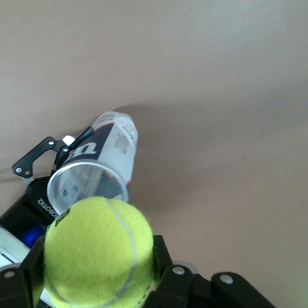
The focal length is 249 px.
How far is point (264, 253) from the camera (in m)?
0.468
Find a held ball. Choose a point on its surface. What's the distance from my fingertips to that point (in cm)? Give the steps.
Where the fingertips would meet: pixel (100, 245), depth ≈ 16.4 cm
Held ball: pixel (98, 251), depth ≈ 11.4 cm
Forward = object depth − fingertip depth = 11.4 − 16.4 = -5.0 cm
Right of the fingertips ≈ 0.2 cm
Down from the fingertips ≈ -1.5 cm
Total distance = √(forward² + right² + down²) = √((-5.0)² + 0.2² + (-1.5)²) = 5.2 cm
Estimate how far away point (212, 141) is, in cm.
40.5
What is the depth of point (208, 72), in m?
0.369
